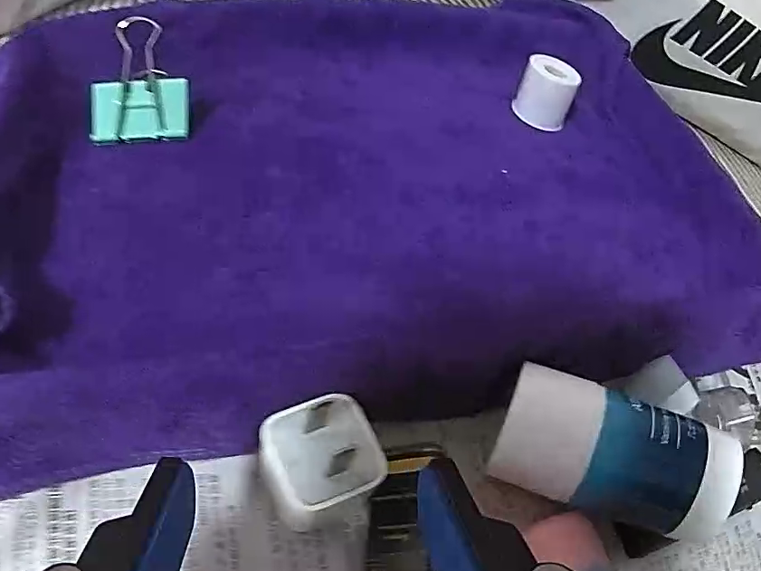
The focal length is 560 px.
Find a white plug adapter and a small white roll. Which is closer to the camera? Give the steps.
White plug adapter: at (322, 460), depth ≈ 13.4 cm
Small white roll: at (545, 90), depth ≈ 24.1 cm
Compare the depths: 13.4 < 24.1
Closer: white plug adapter
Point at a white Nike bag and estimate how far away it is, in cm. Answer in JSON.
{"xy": [704, 35], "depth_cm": 24.3}
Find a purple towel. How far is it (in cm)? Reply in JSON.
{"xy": [315, 226], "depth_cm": 20.4}
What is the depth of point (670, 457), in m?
0.12
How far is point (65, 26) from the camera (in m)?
0.22
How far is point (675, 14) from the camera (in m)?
0.24
